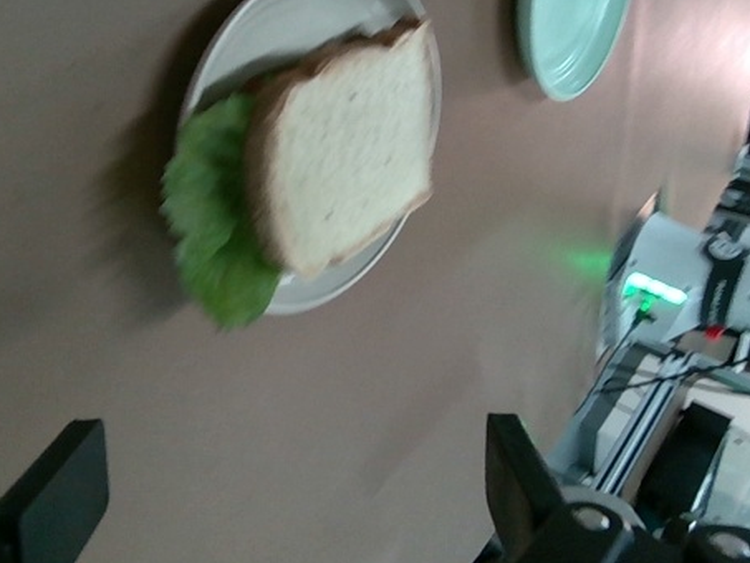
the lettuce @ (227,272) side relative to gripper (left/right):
left
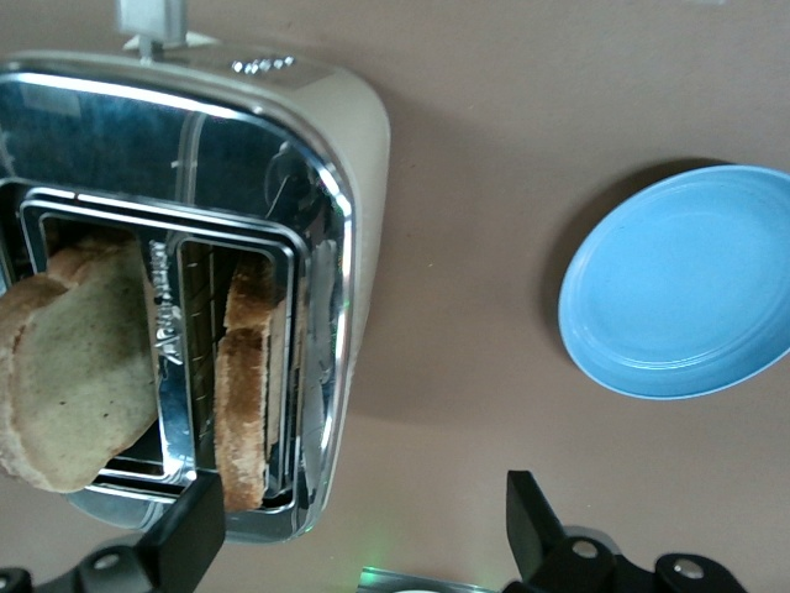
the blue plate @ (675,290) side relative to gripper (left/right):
right
